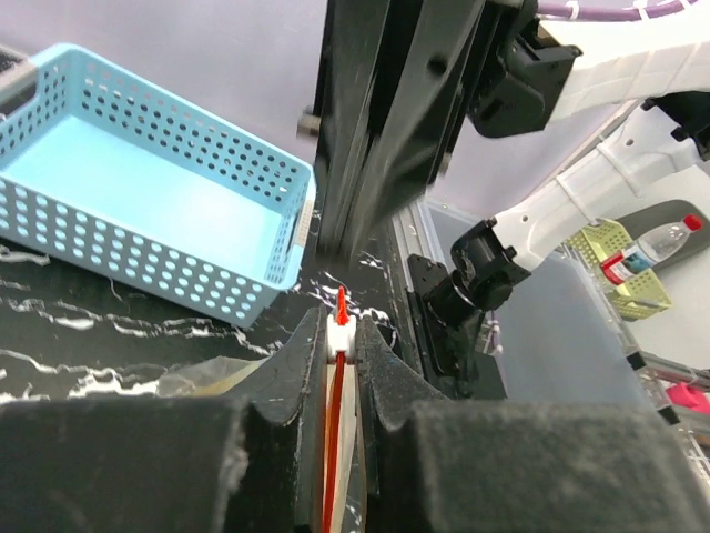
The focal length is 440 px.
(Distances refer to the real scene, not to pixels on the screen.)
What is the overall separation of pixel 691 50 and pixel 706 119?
9.4 centimetres

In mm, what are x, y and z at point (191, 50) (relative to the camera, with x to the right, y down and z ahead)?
(-212, -297, 585)

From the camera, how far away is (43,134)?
1.473 feet

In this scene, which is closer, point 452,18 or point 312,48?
point 452,18

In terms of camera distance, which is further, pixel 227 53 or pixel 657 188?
pixel 657 188

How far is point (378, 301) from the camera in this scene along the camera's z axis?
56.1cm

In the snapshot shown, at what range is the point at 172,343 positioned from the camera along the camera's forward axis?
385 millimetres

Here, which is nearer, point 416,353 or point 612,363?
point 416,353

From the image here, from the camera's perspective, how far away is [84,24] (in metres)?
0.552

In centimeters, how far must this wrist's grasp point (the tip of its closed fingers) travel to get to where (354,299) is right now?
39.1

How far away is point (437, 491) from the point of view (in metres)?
0.033

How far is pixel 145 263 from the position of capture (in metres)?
0.369

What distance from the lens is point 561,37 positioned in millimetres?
285

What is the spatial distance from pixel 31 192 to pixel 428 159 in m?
0.300

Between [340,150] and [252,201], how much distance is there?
1.353 feet

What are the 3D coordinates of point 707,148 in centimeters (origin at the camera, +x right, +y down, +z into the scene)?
(32.9, -11.1, 39.3)

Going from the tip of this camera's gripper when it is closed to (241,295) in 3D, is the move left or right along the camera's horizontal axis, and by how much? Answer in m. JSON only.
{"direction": "left", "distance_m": 0.093}

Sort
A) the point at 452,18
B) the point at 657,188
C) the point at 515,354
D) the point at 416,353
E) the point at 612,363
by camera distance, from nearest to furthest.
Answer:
the point at 452,18, the point at 416,353, the point at 515,354, the point at 612,363, the point at 657,188

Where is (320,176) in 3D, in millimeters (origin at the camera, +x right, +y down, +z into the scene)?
(-12, -43, 201)

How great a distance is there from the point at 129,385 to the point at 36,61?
12.40 inches

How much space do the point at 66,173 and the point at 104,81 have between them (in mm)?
111

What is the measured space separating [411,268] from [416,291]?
44 mm

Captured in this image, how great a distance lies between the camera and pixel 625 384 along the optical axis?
0.745 metres

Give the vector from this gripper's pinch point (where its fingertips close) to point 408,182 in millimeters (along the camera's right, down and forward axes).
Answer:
(29, -58, 45)

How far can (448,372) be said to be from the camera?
0.529m

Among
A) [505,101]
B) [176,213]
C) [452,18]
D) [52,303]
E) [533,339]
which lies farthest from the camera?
[533,339]

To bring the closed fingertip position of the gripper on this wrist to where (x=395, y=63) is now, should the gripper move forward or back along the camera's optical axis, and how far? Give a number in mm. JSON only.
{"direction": "forward", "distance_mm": 27}
